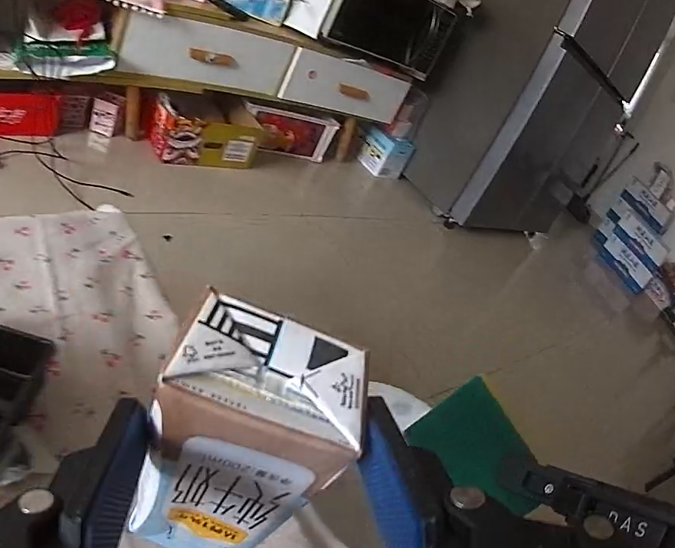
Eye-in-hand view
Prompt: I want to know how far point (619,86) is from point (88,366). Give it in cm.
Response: Roughly 206.5 cm.

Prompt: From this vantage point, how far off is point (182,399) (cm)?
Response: Roughly 9.6 cm.

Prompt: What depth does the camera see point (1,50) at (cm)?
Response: Roughly 82.3 cm.

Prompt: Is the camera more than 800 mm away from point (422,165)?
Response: Yes.

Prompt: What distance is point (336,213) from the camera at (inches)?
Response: Roughly 54.1 in.

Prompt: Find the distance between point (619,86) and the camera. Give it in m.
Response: Roughly 1.591 m.

